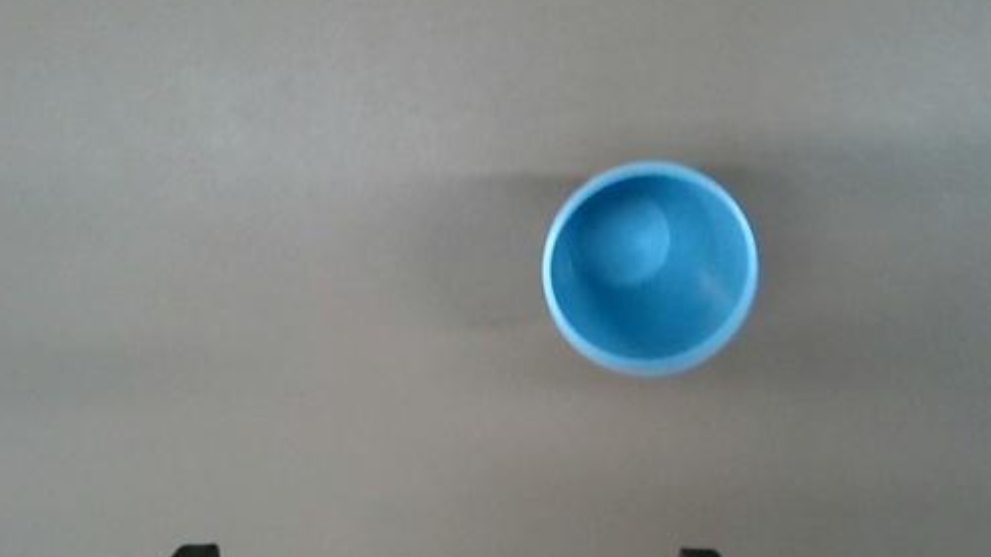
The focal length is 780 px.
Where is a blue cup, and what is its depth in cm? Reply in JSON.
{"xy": [648, 264], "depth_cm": 37.2}
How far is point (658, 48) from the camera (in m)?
0.359
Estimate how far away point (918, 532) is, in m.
0.397
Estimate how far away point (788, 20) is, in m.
0.354
